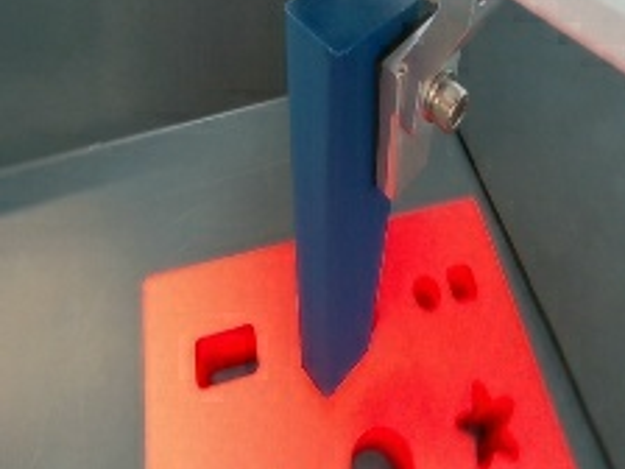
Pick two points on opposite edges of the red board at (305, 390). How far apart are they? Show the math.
Physical size ≈ 23.4 cm
Edge pixels: (146, 390), (545, 390)
Size in the image = 545 - 146 = 399 px
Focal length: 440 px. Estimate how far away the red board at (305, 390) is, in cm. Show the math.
Depth = focal length · physical size / size in the image = 440 · 23.4 / 399 = 25.8 cm
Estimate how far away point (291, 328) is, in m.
0.267
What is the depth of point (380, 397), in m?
0.254
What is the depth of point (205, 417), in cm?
24.1
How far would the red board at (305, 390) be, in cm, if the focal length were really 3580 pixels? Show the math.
Depth = focal length · physical size / size in the image = 3580 · 23.4 / 399 = 210.0 cm
